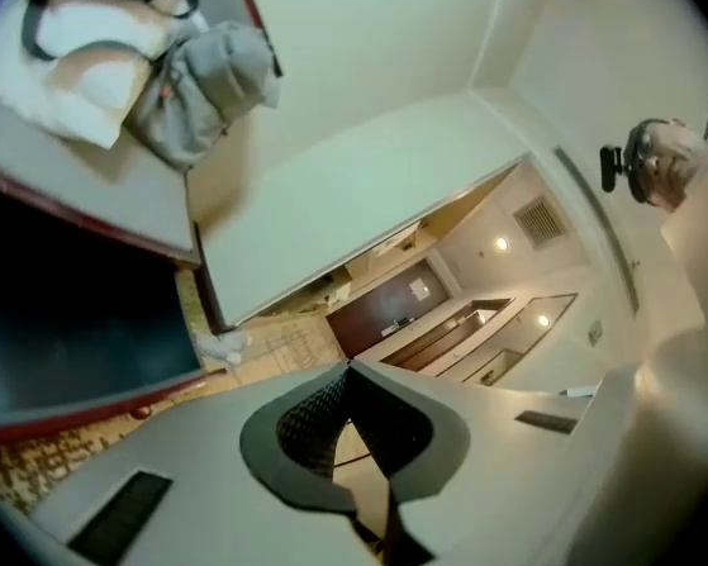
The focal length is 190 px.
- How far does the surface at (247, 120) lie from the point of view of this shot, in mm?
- 583 millimeters
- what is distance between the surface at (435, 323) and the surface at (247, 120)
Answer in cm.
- 281 centimeters
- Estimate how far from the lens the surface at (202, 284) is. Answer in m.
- 0.86 meters
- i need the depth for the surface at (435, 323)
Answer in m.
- 2.56 meters
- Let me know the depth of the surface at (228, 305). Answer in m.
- 0.86 meters
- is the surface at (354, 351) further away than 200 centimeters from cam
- Yes
